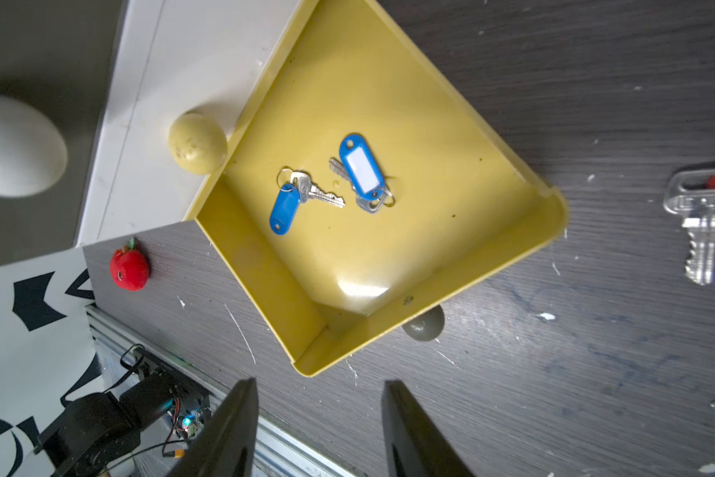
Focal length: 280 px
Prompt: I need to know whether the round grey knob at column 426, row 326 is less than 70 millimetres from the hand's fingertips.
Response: No

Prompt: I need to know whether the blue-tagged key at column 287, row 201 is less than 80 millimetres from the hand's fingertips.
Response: No

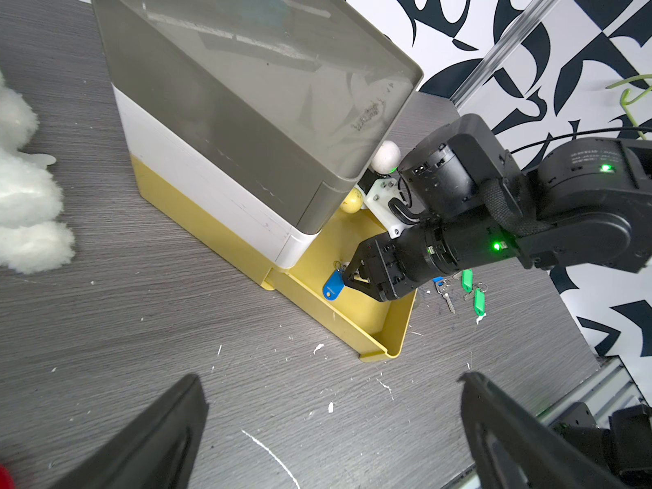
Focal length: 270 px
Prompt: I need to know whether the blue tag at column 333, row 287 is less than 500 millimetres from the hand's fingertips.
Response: Yes

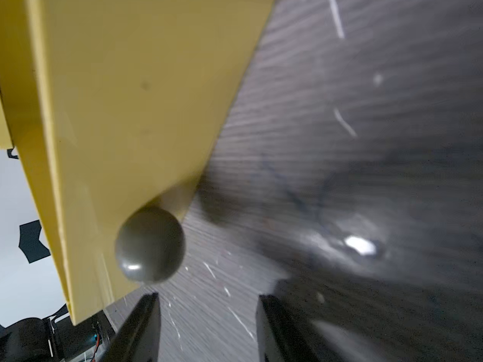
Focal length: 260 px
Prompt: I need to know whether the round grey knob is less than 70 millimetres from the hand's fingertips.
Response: Yes

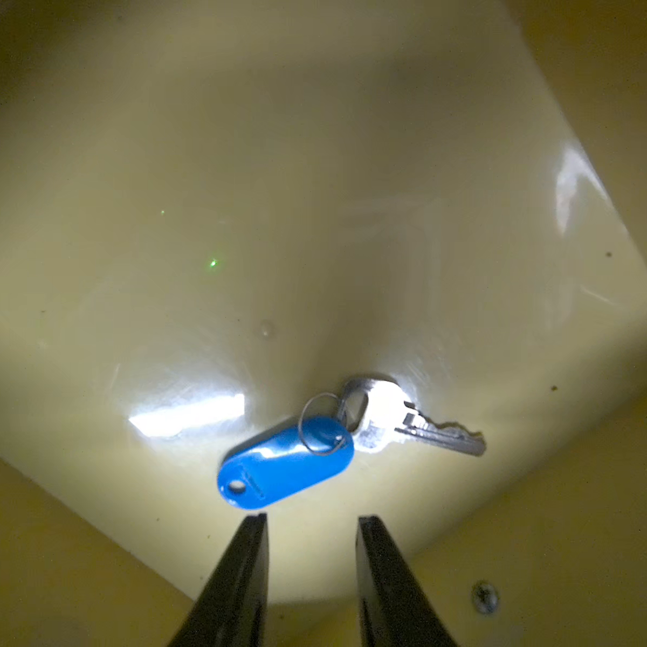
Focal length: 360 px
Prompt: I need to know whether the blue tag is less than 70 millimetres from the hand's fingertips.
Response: Yes

